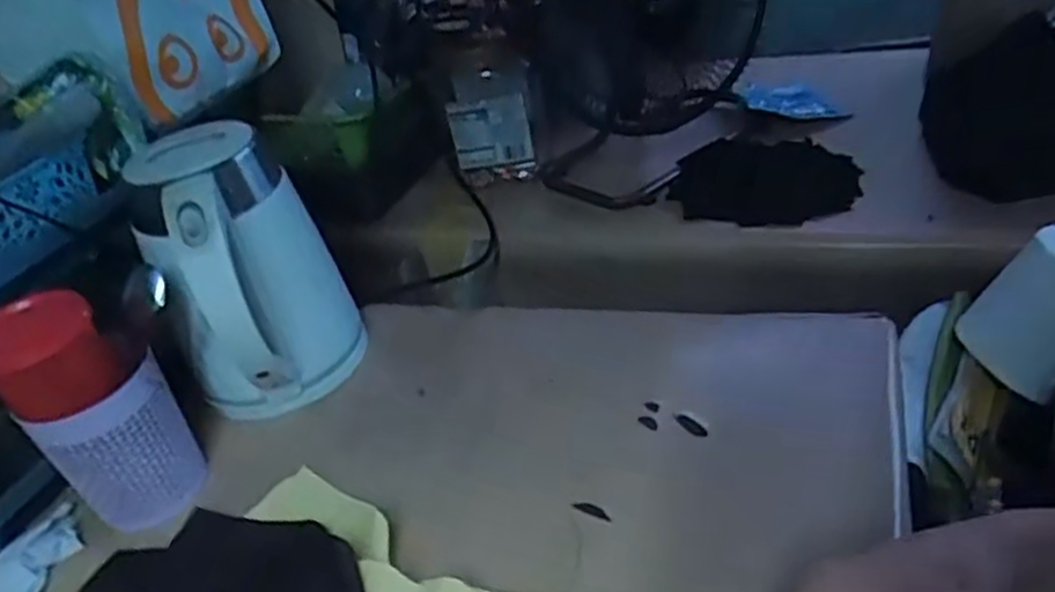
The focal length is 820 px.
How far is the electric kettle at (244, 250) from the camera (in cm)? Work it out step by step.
Endpoints: (179, 131), (302, 406)
Actual span ≈ 24.0 cm
Apparent span = √((302 − 179)² + (406 − 131)²) = 301 px
Distance = focal length × actual span / apparent span = 820 × 24.0 / 301 = 65.4 cm
